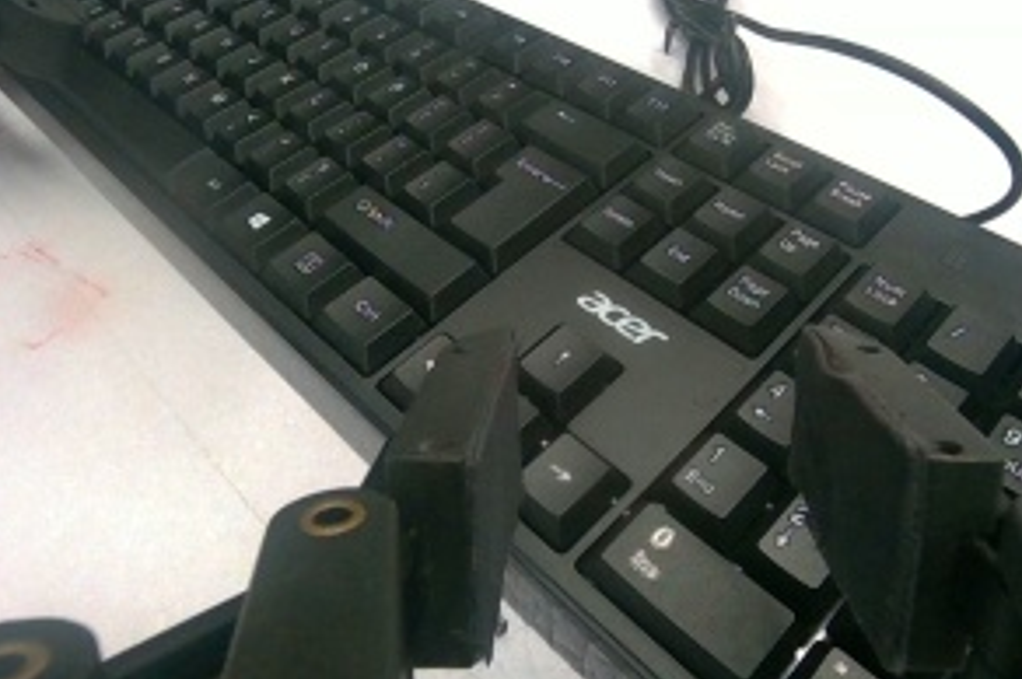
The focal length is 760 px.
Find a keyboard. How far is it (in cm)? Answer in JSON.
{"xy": [435, 180], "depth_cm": 19.6}
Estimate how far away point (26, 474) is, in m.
0.17
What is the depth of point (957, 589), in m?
0.07
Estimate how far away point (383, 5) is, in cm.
26.4
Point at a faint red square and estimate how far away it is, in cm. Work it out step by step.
Position in the image: (22, 295)
Edge pixels: (1, 330), (54, 256)
Span in pixels = sqrt((54 - 1)**2 + (330 - 256)**2) = 91 px
Physical span ~ 2.6 cm
Depth = focal length * physical span / span in pixels = 760 * 2.6 / 91 = 21.7 cm
